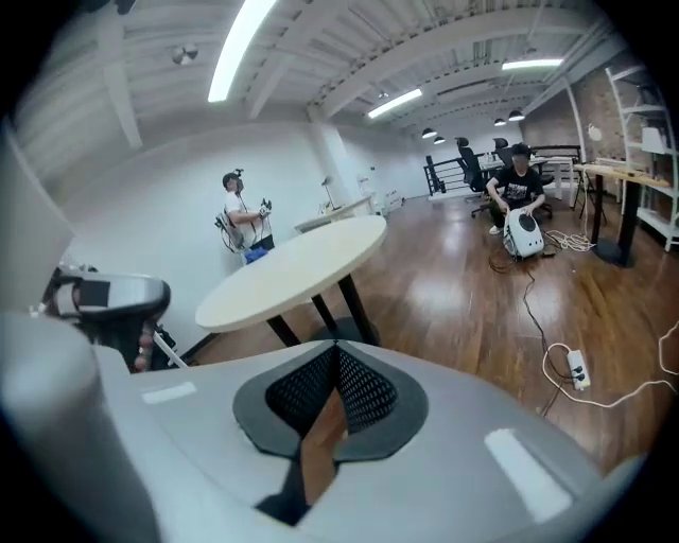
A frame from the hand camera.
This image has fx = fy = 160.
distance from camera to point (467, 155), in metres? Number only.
1.54

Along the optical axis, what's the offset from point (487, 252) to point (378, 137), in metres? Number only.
2.67

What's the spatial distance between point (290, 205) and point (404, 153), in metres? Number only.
5.01

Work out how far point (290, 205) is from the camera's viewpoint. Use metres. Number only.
2.28

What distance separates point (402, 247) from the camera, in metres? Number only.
1.94

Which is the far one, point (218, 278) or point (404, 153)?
point (404, 153)

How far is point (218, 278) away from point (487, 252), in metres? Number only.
2.91

